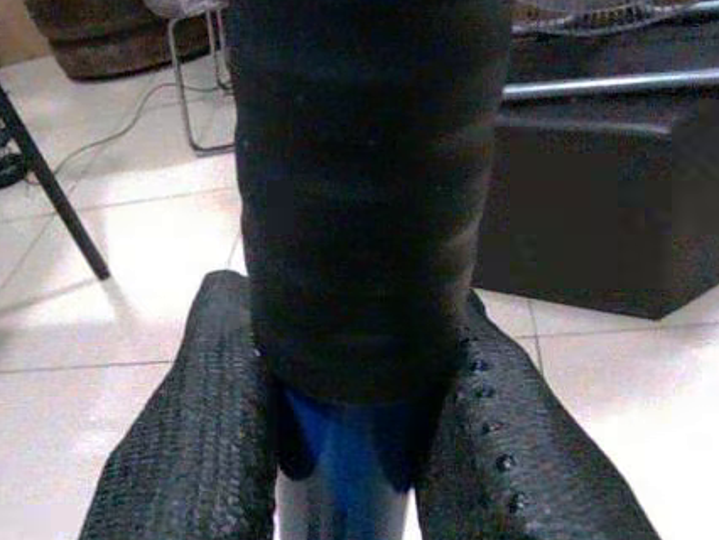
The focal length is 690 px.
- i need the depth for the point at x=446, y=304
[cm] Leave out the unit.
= 6.9
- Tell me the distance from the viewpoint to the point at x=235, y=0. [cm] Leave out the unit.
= 5.9
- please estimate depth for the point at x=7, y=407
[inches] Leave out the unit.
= 44.4
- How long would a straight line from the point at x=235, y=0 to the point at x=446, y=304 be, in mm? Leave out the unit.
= 35
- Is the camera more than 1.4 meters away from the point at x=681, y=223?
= Nope.
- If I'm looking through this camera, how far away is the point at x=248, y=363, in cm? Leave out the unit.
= 6.8
